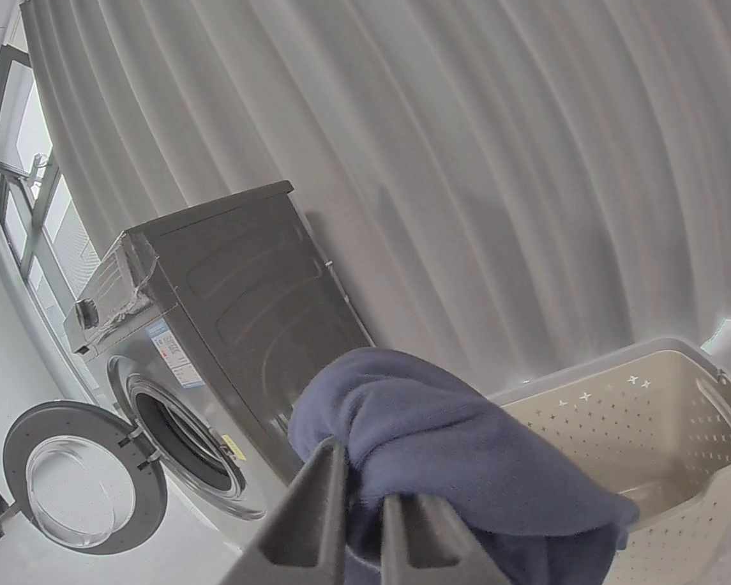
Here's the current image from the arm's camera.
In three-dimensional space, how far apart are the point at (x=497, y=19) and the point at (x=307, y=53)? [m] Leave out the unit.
0.436
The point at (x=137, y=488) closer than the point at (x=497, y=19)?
No
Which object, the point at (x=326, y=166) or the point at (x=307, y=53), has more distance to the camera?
point at (x=326, y=166)
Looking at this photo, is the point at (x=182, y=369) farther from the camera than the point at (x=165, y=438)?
No
